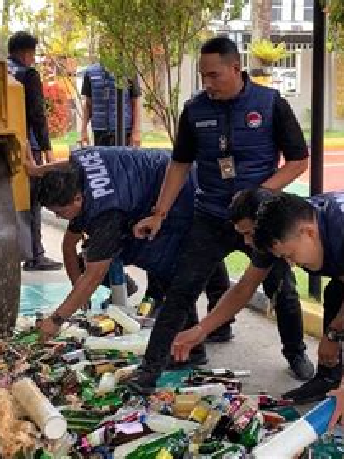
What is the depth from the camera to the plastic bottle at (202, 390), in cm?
457.4
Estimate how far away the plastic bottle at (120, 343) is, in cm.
544.5
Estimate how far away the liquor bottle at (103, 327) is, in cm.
569.5
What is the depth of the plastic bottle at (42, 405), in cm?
402.7
